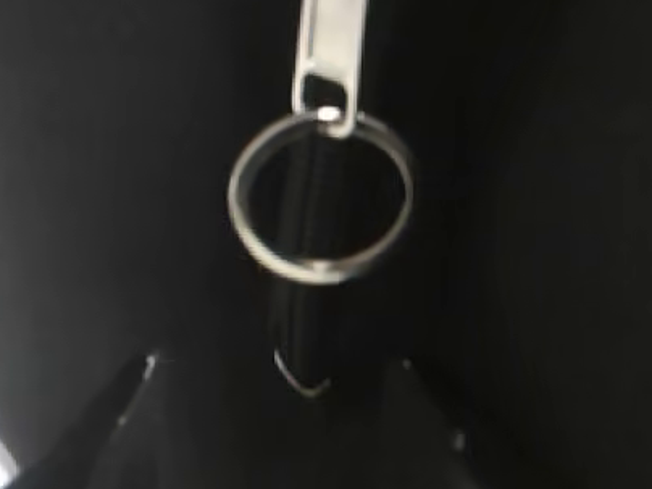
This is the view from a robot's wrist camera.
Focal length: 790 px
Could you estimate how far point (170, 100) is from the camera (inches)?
I'd estimate 4.0 in.
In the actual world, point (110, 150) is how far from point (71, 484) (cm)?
Close to 4.7 cm.
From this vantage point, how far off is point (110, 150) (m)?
Somewhere near 0.109 m.
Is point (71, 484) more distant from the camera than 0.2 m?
No
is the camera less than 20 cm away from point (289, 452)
Yes
